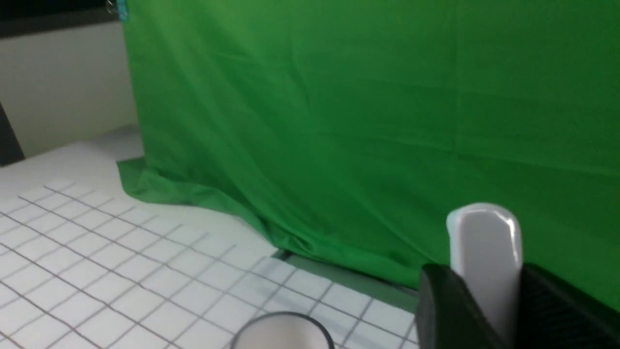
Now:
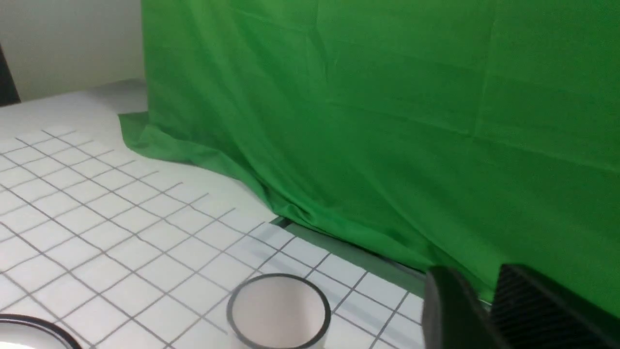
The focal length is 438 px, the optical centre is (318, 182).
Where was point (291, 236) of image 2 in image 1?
[293, 269]
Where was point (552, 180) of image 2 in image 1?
[544, 189]
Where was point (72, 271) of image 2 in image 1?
[77, 328]
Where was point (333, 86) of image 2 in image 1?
[317, 116]
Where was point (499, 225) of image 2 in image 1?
hidden
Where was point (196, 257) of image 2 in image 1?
[199, 300]
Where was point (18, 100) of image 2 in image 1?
[22, 157]
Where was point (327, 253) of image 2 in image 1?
[330, 283]
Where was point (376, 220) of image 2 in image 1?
[375, 244]
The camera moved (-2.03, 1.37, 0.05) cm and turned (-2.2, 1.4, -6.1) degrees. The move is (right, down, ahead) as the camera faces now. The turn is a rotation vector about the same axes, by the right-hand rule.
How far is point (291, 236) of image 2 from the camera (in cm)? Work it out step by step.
Match in image 1: (293, 269)
Lens distortion: small
With the camera's turn undone = (293, 269) rotated by (2.2, -1.4, 6.1) degrees = (274, 248)
Disparity in x = 274 - 291 = -17 px
Pixels from centre = 274 - 318 = -44 px
Depth = (focal length * move right - pixels from centre * move ahead) / disparity = (438 * (-2.03) - (-44) * 0.05) / (-17) = (-889.14 - (-2.2)) / (-17) = -886.94 / (-17) = 52.2 cm
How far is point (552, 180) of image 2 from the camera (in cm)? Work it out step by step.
Match in image 1: (544, 189)
Lens distortion: small
With the camera's turn undone = (544, 189) rotated by (2.2, -1.4, 6.1) degrees = (529, 195)
Disparity in x = 529 - 552 = -23 px
Pixels from centre = 529 - 318 = 211 px
Depth = (focal length * move right - pixels from centre * move ahead) / disparity = (438 * (-2.03) - 211 * 0.05) / (-23) = (-889.14 - 10.55) / (-23) = -899.69 / (-23) = 39.1 cm
